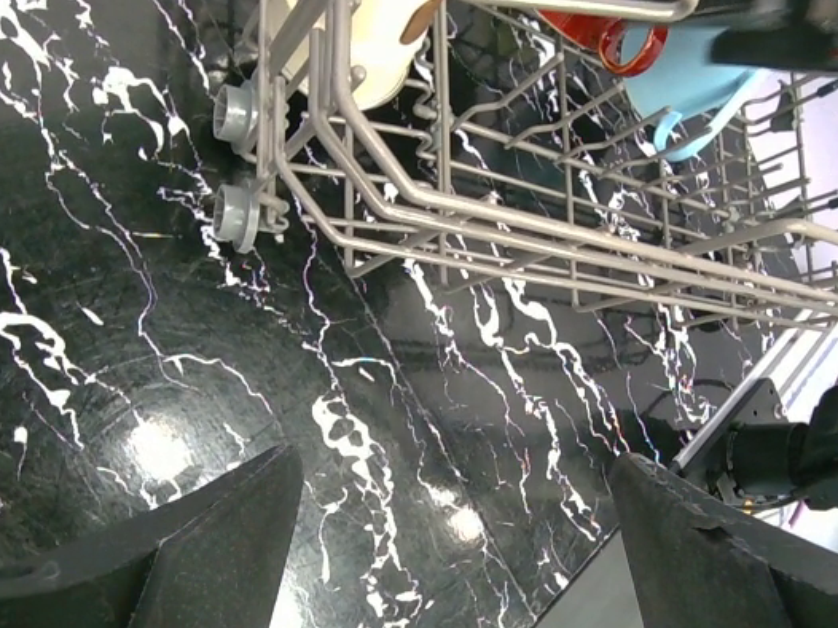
How far forward must the end effector still travel before its fingertips draw even with the mug seen at x=389, y=24?
8.3in

By how much should the gripper move forward to bring its tips level with the light-blue cup?
14.8in

Is the light-blue cup rightward of where the gripper currently is?
Yes

Horizontally speaking, is the mug seen at x=389, y=24 right of the tool tip?
No

